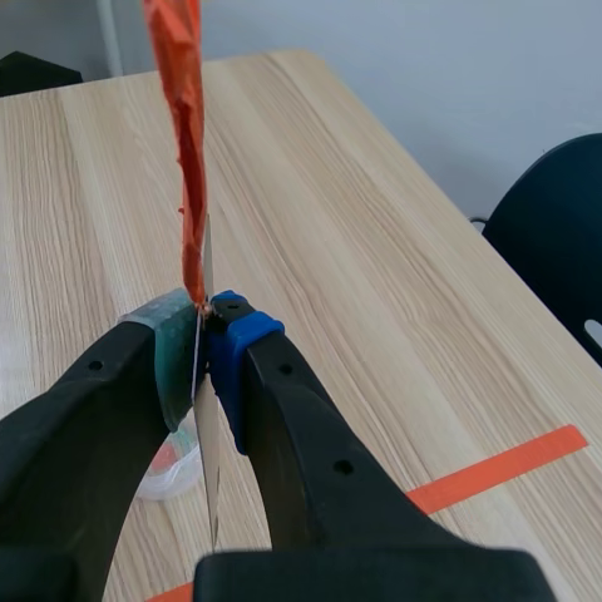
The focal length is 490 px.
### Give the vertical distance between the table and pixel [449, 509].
It's 0.0 cm up.

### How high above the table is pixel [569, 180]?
Its height is 4.0 cm.

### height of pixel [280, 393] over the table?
It's 31.3 cm up.

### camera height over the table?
The camera is at 38.8 cm.

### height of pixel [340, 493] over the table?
Its height is 32.3 cm.

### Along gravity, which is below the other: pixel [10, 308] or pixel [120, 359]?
Pixel [10, 308] is lower.

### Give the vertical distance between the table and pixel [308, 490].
Its height is 32.3 cm.

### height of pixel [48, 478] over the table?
Its height is 31.8 cm.

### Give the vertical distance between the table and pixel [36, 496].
Its height is 31.9 cm.

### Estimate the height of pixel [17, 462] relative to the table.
It's 32.3 cm up.

